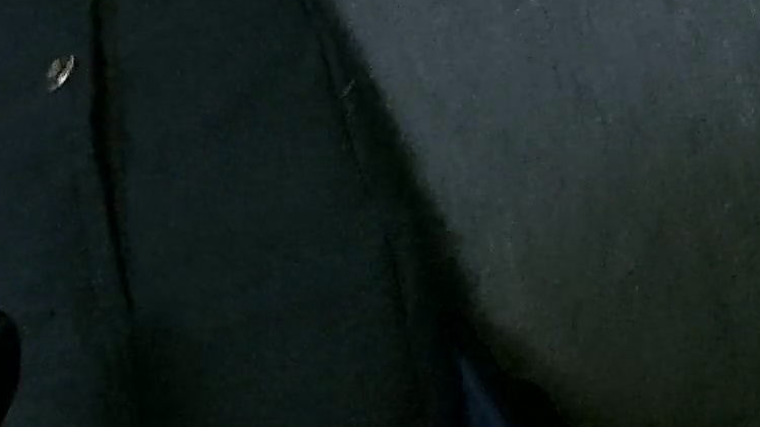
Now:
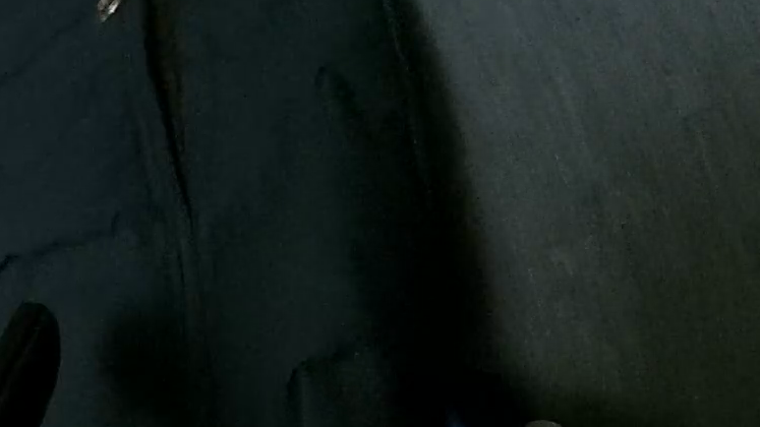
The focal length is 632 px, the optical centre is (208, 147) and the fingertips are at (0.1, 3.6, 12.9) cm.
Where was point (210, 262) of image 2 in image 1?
[149, 358]
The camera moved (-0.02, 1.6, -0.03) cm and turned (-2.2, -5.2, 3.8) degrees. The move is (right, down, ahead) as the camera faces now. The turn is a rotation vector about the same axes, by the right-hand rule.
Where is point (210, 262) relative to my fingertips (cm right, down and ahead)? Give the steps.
Match in image 1: (149, 358)
Lens distortion: too large to triangulate
Depth: about 13.9 cm
Right of the camera = (x - centre x) * depth / focal length = (210 - 208) * 13.9 / 632 = 0.0 cm
Down from the camera = (y - centre y) * depth / focal length = (262 - 147) * 13.9 / 632 = 2.5 cm
From the fingertips = (right, down, depth) - fingertips = (0.0, 2.5, 13.9) - (0.1, 3.6, 12.9) = (-0.1, -1.1, 1.0) cm
Would closing now pinch that exact spot? maybe
